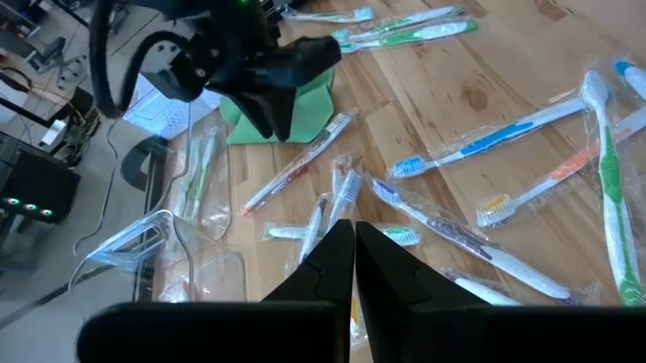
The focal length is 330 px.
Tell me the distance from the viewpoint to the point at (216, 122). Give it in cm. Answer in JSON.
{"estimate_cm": 55.7}
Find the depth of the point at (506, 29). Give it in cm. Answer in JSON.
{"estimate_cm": 33.9}
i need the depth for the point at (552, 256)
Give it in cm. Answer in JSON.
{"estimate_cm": 22.9}
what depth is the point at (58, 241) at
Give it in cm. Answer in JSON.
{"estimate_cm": 277.7}
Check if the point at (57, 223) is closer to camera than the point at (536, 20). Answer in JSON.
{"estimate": false}
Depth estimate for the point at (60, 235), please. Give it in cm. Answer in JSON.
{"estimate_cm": 280.7}
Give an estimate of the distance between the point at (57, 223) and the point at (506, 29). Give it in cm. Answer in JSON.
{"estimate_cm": 374.1}
